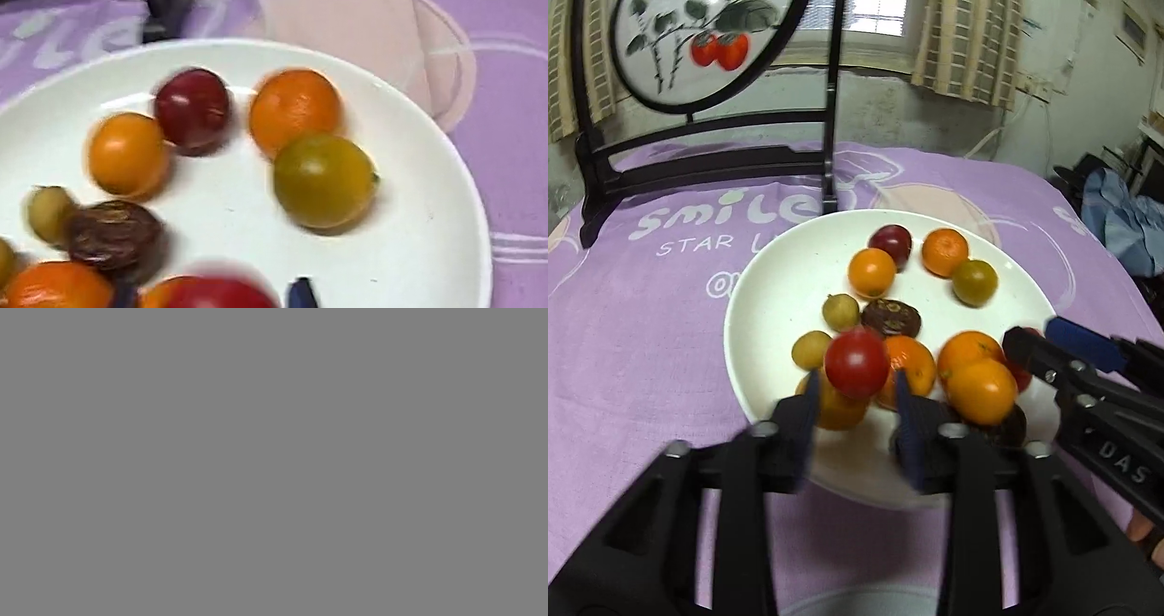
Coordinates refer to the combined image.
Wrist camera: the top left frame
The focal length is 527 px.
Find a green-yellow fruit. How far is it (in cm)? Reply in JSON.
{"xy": [325, 182], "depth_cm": 19.5}
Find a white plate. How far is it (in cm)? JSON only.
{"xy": [403, 254], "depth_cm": 19.5}
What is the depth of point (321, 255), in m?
0.21
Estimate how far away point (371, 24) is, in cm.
29.6
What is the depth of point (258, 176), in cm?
24.4
